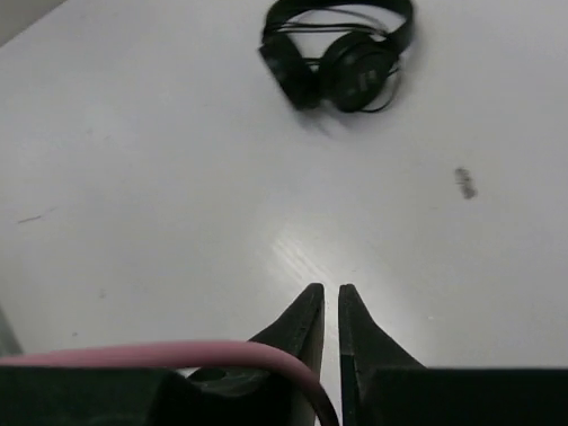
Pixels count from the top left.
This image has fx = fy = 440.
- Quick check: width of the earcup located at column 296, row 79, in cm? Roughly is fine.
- 3 cm
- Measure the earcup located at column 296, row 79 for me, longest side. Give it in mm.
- 76 mm
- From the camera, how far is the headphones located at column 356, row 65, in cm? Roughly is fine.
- 37 cm
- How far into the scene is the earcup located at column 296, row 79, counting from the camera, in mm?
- 394 mm
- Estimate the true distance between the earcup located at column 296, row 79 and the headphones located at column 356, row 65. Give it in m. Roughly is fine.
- 0.06 m
